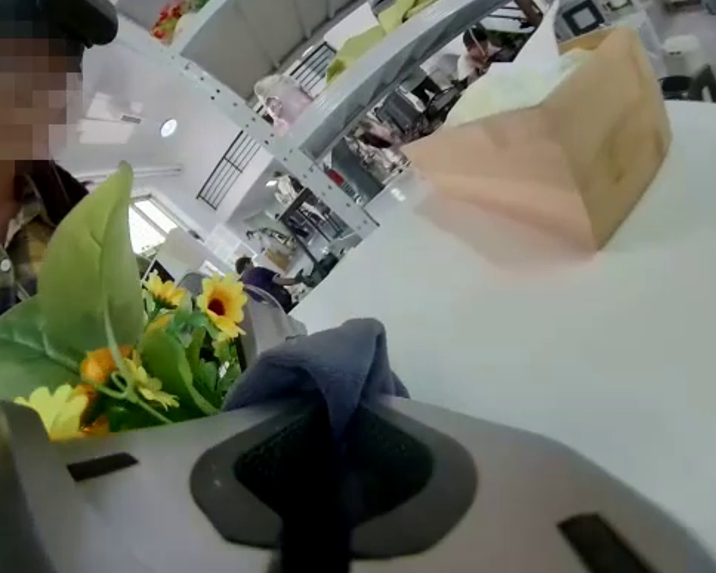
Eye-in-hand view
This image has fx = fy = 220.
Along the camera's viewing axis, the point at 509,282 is 12.8 cm out.
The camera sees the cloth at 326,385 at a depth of 8.4 cm.
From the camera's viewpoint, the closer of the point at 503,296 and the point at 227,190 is the point at 503,296.
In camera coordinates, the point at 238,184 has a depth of 592.0 cm.
